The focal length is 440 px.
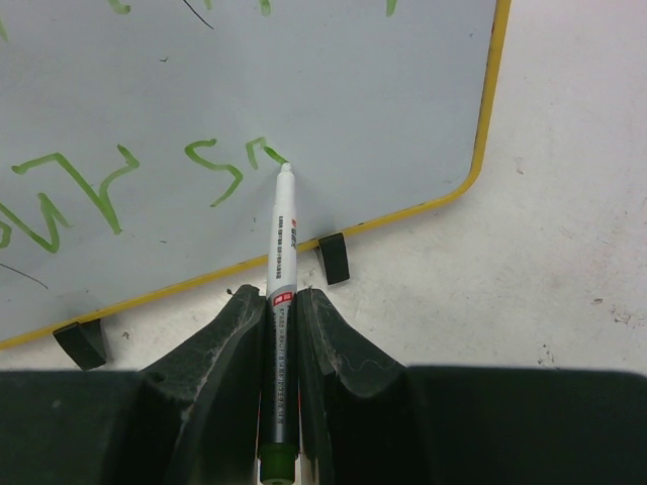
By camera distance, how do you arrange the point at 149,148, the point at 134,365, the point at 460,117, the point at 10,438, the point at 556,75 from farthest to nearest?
1. the point at 556,75
2. the point at 134,365
3. the point at 460,117
4. the point at 149,148
5. the point at 10,438

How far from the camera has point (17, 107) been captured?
0.140 meters

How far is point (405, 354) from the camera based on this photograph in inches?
9.55

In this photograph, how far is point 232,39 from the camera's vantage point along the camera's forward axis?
146 mm

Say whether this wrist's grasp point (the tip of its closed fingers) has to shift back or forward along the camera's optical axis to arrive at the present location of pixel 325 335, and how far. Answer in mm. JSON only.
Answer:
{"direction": "back", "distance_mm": 52}

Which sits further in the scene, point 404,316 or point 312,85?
point 404,316

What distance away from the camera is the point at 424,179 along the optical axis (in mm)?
221

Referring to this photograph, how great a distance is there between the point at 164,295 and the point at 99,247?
62 millimetres

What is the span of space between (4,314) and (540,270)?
0.941 ft

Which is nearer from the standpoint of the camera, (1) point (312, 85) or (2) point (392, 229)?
(1) point (312, 85)

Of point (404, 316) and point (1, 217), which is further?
point (404, 316)

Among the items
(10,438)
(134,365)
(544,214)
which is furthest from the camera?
(544,214)

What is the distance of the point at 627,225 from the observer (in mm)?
266

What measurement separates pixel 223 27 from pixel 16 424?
0.142 meters

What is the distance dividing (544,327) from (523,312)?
1.3cm

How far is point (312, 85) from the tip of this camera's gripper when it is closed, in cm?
8.1

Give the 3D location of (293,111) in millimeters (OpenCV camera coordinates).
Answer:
(-12, -52, 173)

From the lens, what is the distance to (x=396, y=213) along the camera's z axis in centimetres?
23.5

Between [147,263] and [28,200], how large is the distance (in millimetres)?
60

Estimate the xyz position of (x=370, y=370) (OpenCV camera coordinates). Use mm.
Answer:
(8, 22, 77)

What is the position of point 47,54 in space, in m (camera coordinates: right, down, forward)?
(-0.088, -0.060, 0.131)

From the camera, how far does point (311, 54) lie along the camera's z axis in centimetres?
15.8

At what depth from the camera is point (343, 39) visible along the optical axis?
0.158 metres

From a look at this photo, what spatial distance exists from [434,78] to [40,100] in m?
0.147

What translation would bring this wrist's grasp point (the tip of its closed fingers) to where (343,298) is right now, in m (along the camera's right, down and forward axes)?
(0.026, 0.013, 0.101)

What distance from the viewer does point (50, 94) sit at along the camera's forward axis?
0.459ft

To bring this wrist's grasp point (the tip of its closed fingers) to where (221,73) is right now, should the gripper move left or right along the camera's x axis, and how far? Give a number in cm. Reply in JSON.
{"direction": "left", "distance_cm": 2.1}
